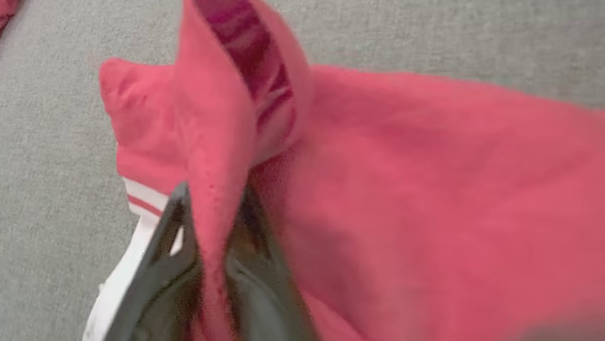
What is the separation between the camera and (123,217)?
0.668 ft

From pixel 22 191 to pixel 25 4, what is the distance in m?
0.170

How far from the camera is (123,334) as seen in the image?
6.4 centimetres

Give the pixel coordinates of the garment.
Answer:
(453,199)

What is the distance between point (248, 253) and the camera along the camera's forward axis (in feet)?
0.262

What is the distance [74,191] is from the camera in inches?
8.80

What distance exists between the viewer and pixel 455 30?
16.7 cm

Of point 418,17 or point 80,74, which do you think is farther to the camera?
point 80,74

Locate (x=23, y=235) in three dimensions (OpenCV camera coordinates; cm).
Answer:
(-14.6, 3.6, 23.4)

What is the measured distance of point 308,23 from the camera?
0.631ft

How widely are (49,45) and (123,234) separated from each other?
156 millimetres

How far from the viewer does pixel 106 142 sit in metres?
0.222

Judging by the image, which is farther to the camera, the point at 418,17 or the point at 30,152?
the point at 30,152

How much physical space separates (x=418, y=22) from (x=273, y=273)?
126 mm

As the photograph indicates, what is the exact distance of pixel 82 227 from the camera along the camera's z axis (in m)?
0.214

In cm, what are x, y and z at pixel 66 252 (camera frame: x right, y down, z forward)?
(-11.1, 4.0, 21.7)

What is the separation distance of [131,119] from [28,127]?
14.5 cm
